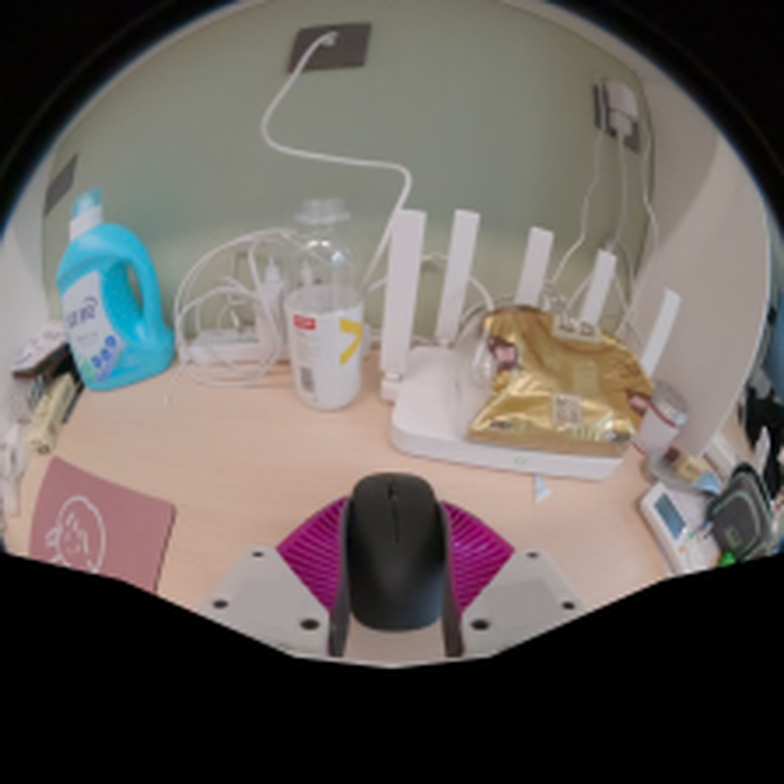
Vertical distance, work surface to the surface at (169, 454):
0.00 m
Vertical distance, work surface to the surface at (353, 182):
0.20 m
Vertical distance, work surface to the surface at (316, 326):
0.09 m
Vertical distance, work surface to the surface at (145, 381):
0.00 m
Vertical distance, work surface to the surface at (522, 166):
0.25 m
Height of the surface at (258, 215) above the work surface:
0.17 m
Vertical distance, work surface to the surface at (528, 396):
0.08 m
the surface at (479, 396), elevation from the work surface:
0.07 m
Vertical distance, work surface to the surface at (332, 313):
0.10 m
